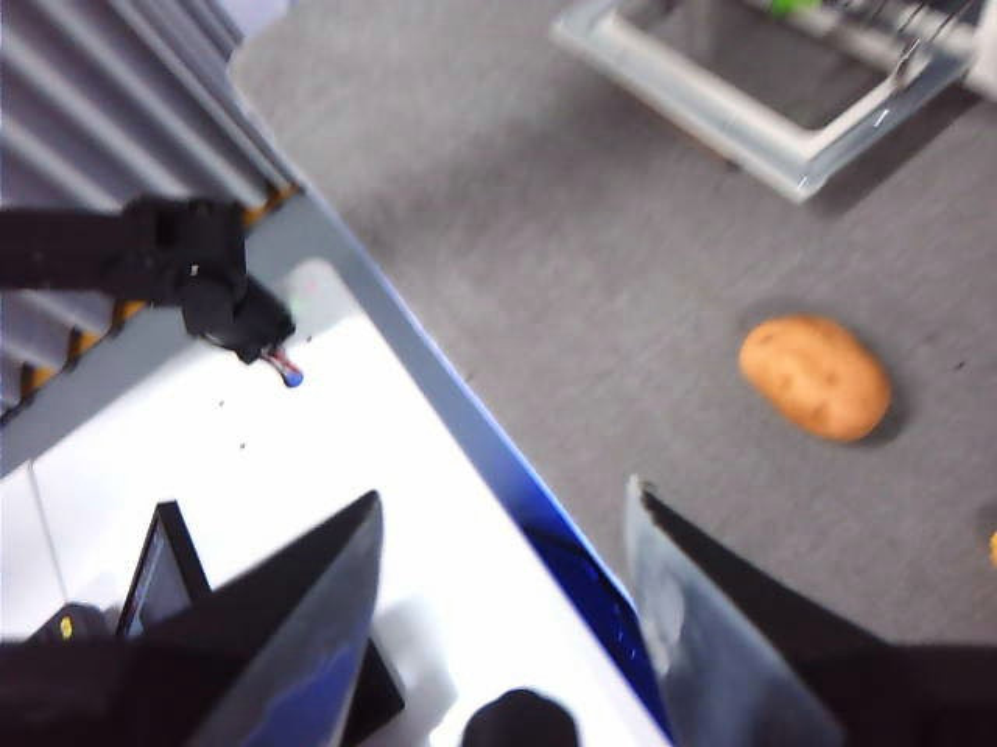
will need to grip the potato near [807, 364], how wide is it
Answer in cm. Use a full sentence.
The true width of the potato near [807, 364] is 6.0 centimeters.

